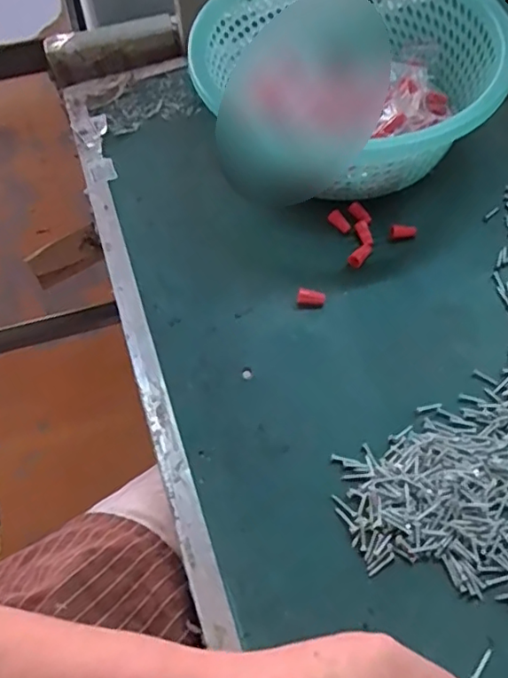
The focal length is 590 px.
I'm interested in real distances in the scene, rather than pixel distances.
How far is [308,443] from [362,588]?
10.0 centimetres

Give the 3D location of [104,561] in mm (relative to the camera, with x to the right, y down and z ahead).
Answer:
(-103, 152, 414)

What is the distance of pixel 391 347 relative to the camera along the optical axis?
474 mm

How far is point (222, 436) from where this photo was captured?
44.2 centimetres

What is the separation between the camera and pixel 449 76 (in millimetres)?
579

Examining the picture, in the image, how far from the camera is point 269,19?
0.586 metres

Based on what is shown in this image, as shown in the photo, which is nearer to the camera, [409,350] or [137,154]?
[409,350]

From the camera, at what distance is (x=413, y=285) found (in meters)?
0.503

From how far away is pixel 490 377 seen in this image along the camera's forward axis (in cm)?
45.3

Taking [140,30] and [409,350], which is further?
[140,30]

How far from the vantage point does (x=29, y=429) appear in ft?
4.169

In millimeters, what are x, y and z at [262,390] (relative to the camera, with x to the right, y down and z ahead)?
(7, 39, 459)

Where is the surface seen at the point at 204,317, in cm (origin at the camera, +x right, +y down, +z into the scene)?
(-4.1, -1.8, 48.8)

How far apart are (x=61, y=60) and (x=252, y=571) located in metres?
0.578

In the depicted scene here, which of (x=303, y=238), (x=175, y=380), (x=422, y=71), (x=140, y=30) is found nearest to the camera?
(x=175, y=380)

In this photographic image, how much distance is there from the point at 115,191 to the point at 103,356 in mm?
709

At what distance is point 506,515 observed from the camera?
40.5 cm

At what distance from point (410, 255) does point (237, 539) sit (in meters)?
0.277

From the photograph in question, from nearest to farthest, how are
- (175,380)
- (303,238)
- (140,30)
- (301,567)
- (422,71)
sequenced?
1. (301,567)
2. (175,380)
3. (303,238)
4. (422,71)
5. (140,30)

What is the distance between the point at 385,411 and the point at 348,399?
0.090 feet

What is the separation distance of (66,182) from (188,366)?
1161 millimetres

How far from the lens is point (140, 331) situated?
1.586 feet

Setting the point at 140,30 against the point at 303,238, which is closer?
the point at 303,238
